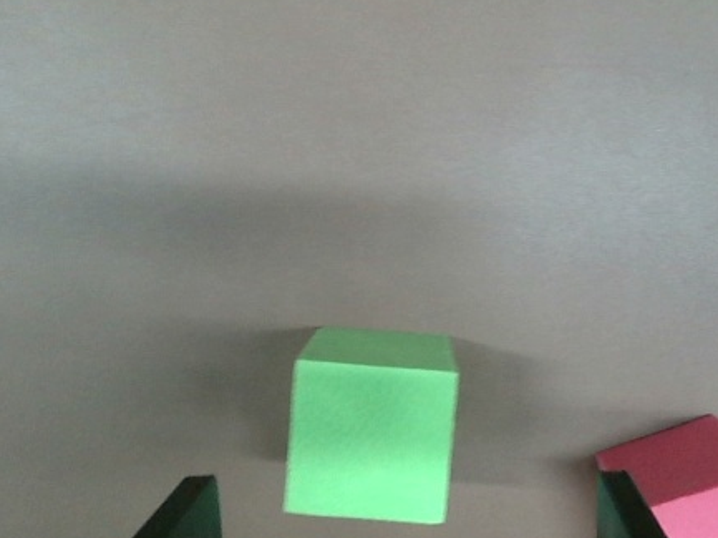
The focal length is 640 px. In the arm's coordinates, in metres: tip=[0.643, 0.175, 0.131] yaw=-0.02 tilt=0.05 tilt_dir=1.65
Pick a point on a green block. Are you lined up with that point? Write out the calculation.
Green block: at (372, 419)
Going straight down, the gripper lands at: (421, 392)
Error right in the picture: about -0.019 m
Error up in the picture: about -0.010 m
Picture right, in the arm's axes = (cos(yaw), sin(yaw)) = (cos(-0.02), sin(-0.02)) = (1.000, -0.020)
Picture up, in the arm's axes = (-sin(yaw), cos(yaw)) = (0.020, 1.000)
Move = error right * picture right + error up * picture up = -0.019 * (1.000, -0.020) + (-0.010) * (0.020, 1.000) = (-0.019, -0.010) m
Goal = tip + move = (0.643, 0.175) + (-0.019, -0.010) = (0.624, 0.165) m
Distance to move = sqrt((-0.019)^2 + (-0.010)^2) = 0.021 m
Lined up (within 0.02 m)? 0.021 >= 0.02, so no
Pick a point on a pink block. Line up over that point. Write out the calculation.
Pink block: at (715, 492)
Going straight down, the gripper lands at: (421, 392)
Error right in the picture: about 0.113 m
Error up in the picture: about -0.042 m
Picture right, in the arm's axes = (cos(yaw), sin(yaw)) = (cos(-0.02), sin(-0.02)) = (1.000, -0.020)
Picture up, in the arm's axes = (-sin(yaw), cos(yaw)) = (0.020, 1.000)
Move = error right * picture right + error up * picture up = 0.113 * (1.000, -0.020) + (-0.042) * (0.020, 1.000) = (0.112, -0.044) m
Goal = tip + move = (0.643, 0.175) + (0.112, -0.044) = (0.755, 0.131) m
Distance to move = sqrt(0.112^2 + (-0.044)^2) = 0.120 m
Lined up before the move (within 0.02 m)? 0.120 >= 0.02, so no
